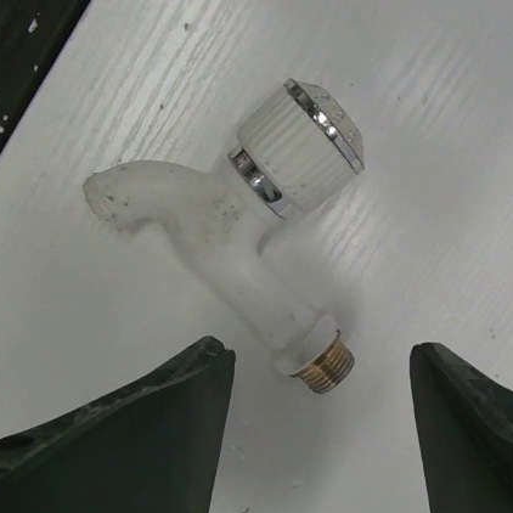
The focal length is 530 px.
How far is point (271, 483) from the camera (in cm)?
21.0
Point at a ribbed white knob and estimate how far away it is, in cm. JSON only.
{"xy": [300, 142], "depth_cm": 15.9}
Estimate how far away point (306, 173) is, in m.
0.163
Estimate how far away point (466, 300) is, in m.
0.212
